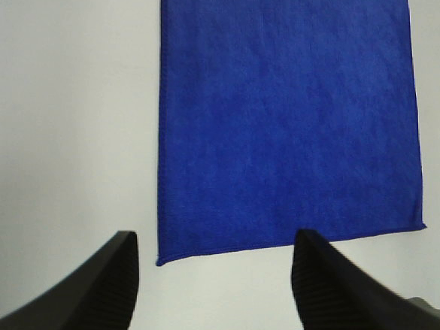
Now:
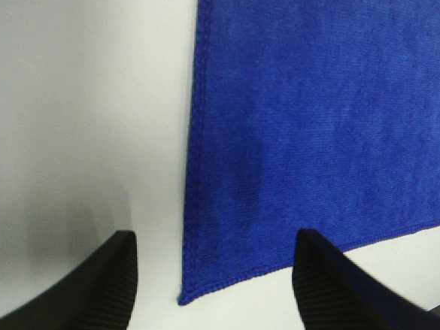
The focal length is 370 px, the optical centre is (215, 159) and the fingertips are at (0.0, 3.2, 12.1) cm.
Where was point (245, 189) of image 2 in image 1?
[191, 201]
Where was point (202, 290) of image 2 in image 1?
[170, 258]
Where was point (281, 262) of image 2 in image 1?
[219, 248]
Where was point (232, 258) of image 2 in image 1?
[186, 241]
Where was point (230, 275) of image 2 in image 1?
[186, 251]
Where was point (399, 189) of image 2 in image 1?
[299, 209]
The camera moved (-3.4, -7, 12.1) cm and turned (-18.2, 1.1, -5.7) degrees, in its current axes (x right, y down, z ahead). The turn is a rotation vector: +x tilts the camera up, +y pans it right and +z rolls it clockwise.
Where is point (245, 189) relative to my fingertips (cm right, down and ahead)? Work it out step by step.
Match in image 1: (191, 201)
Lens distortion: small
Corrected for the turn = (191, 201) rotated by (18.2, -1.1, 5.7) degrees = (185, 79)
Disparity in y = 79 - 189 = -110 px
Pixels from centre = 79 - 159 = -80 px
Depth = (focal length × move down - pixels from centre × move ahead) / disparity = (370 × (-7) - (-80) × 12.1) / (-110) = (-2590 - (-968)) / (-110) = -1622 / (-110) = 14.7 cm
Right of the camera = (x - centre x) × depth / focal length = (245 - 215) × 14.7 / 370 = 1.2 cm
Down from the camera = (y - centre y) × depth / focal length = (189 - 159) × 14.7 / 370 = 1.2 cm
From the fingertips = (right, down, depth) - fingertips = (1.2, 1.2, 14.7) - (0.0, 3.2, 12.1) = (1.2, -2.0, 2.6) cm
Would closing now pinch that exact spot? no
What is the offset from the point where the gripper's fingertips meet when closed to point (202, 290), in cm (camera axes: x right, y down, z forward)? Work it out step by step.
Match in image 1: (170, 258)
Lens distortion: small
Corrected for the turn = (170, 258) rotated by (18.2, -1.1, 5.7) degrees = (161, 133)
Disparity in y = 133 - 290 = -157 px
Pixels from centre = 133 - 159 = -26 px
Depth = (focal length × move down - pixels from centre × move ahead) / disparity = (370 × (-7) - (-26) × 12.1) / (-157) = (-2590 - (-314.6)) / (-157) = -2275.4 / (-157) = 14.5 cm
Right of the camera = (x - centre x) × depth / focal length = (202 - 215) × 14.5 / 370 = -0.5 cm
Down from the camera = (y - centre y) × depth / focal length = (290 - 159) × 14.5 / 370 = 5.1 cm
From the fingertips = (right, down, depth) - fingertips = (-0.5, 5.1, 14.5) - (0.0, 3.2, 12.1) = (-0.5, 1.9, 2.4) cm
Would closing now pinch that exact spot? no
